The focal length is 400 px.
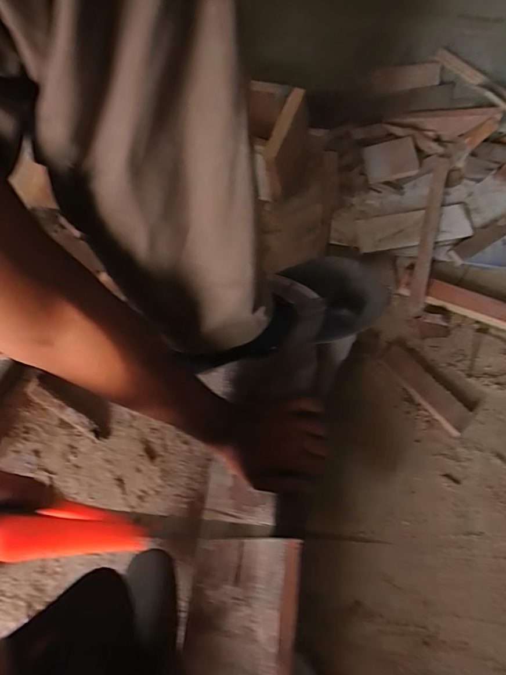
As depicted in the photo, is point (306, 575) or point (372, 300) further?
point (306, 575)

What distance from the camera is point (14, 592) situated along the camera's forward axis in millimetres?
525

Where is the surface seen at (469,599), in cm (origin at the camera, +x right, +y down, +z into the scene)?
(27.9, 33.8, 51.7)

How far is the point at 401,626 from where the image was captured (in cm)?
51.0

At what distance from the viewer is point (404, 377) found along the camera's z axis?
0.586 meters

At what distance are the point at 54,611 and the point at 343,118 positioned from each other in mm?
801

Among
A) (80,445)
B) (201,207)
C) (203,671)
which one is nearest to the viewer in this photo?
(201,207)

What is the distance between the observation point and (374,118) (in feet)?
2.289

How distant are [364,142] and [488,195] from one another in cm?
22.5

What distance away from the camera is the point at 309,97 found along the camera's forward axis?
2.214 ft

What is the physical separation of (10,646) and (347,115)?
83.6 cm

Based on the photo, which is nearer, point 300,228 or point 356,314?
point 356,314

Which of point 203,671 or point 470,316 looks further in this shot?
point 470,316

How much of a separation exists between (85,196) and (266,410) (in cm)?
30.3

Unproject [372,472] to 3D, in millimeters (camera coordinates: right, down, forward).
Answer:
(167, 188, 558)

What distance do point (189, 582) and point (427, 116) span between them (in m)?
0.781

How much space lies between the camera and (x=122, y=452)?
0.570m

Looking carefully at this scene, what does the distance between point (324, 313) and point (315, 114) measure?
43.7cm

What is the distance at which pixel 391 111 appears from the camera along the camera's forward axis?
685 mm

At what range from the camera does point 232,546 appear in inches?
17.67

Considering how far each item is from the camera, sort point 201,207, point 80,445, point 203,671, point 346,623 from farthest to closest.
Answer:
1. point 80,445
2. point 346,623
3. point 203,671
4. point 201,207

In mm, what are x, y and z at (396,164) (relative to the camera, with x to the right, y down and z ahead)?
(230, -277, 641)

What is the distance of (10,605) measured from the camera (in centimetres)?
52.2
